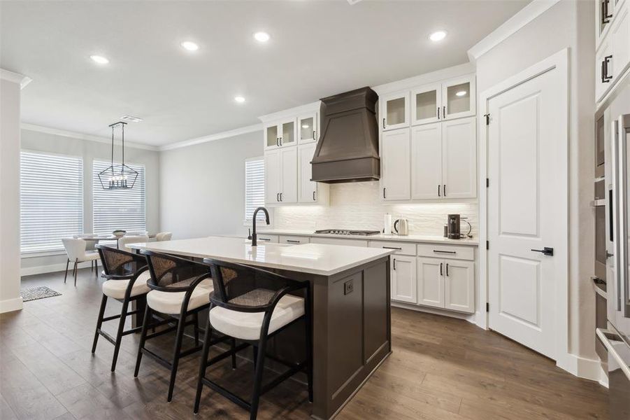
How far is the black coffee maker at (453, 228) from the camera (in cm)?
356.4
